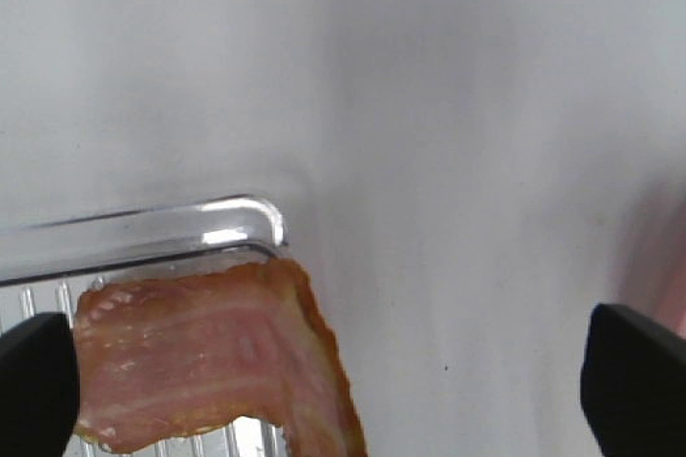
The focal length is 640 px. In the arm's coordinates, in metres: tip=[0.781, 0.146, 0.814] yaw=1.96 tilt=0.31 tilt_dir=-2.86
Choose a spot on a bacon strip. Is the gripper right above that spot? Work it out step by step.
Bacon strip: pixel (182, 356)
Going straight down, the gripper lands at: (329, 354)
Offset right in the image ≈ -0.040 m
Offset up in the image ≈ -0.024 m
Image right, in the arm's axes = (cos(yaw), sin(yaw)) = (cos(1.96), sin(1.96)) = (-0.379, 0.925)
Image up, in the arm's axes = (-sin(yaw), cos(yaw)) = (-0.925, -0.379)
Move = offset right × image right + offset up × image up = -0.040 × (-0.379, 0.925) + (-0.024) × (-0.925, -0.379) = (0.037, -0.028) m
Target = tip + move = (0.781, 0.146) + (0.037, -0.028) = (0.818, 0.118) m
Length of the move = √(0.037² + (-0.028)²) = 0.046 m
Lined up (within 0.02 m)? 0.046 ≥ 0.02, so no
